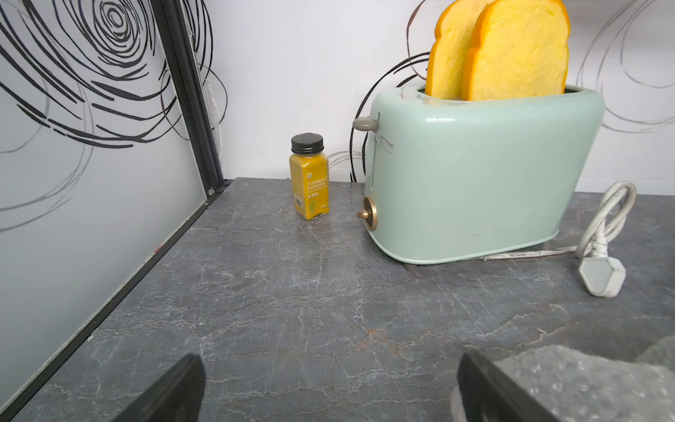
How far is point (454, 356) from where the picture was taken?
0.753 feet

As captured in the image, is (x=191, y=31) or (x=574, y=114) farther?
(x=191, y=31)

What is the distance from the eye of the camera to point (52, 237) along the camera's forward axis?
0.867 feet

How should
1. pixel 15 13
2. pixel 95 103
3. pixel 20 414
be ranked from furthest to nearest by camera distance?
pixel 95 103, pixel 15 13, pixel 20 414

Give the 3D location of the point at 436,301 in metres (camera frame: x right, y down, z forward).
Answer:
(0.095, 0.081, 0.273)

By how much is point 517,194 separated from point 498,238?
0.147 feet

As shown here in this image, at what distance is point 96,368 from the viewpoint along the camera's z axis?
0.725 feet

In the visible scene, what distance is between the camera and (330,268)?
30.8 cm

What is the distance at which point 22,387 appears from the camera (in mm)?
227

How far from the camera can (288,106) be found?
49.0cm

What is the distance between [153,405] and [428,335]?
0.222m

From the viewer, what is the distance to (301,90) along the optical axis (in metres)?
0.474

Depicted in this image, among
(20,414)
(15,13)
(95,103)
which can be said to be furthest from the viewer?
(95,103)

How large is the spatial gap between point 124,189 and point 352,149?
0.345 m

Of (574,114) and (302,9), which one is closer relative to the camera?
(574,114)

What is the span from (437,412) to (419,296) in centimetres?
9.6

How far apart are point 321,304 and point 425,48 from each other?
0.377m

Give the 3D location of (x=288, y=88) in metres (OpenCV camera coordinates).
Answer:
(-0.086, -0.198, 0.478)

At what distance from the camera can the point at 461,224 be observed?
0.261m

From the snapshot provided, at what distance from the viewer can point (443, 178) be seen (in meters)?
0.246

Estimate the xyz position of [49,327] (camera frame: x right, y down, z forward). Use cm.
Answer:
(-27.0, 10.2, 25.4)

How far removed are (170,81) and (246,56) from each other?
0.416 ft
